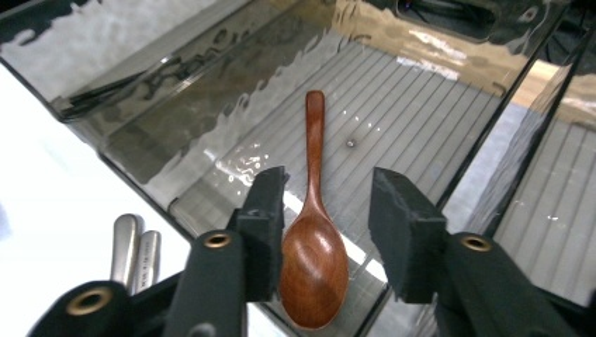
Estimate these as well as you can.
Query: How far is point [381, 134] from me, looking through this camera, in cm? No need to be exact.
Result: 24 centimeters
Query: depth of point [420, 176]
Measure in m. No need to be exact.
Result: 0.22 meters
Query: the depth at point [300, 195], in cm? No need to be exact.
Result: 22 centimeters
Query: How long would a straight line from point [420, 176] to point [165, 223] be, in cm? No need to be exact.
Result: 18 centimeters
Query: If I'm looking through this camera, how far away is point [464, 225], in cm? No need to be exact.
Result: 19 centimeters
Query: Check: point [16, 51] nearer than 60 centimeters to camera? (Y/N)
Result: Y
